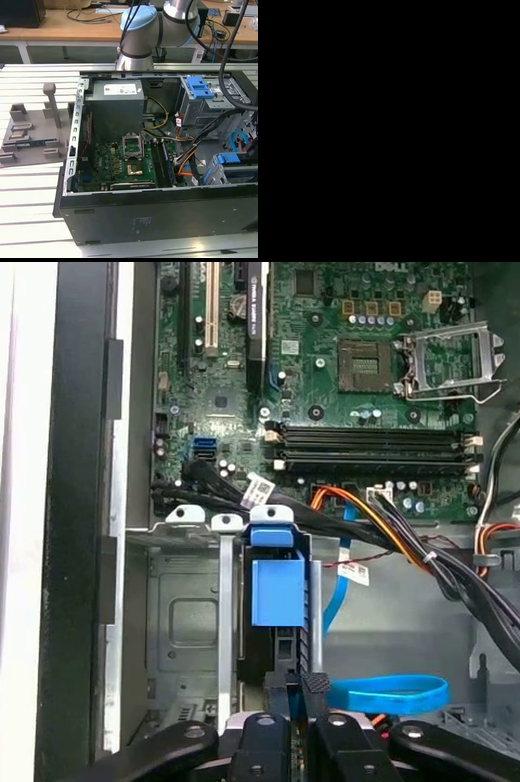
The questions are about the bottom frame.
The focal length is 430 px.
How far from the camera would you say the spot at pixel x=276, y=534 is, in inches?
about 6.6 in
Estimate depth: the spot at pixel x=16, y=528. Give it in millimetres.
about 324 mm
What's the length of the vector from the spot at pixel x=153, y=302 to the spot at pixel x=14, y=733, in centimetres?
about 32.9 cm
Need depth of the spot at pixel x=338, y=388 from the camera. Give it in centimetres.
about 32.4 cm
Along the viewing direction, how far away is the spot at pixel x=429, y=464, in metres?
about 0.292 m
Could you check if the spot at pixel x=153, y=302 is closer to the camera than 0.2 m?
no
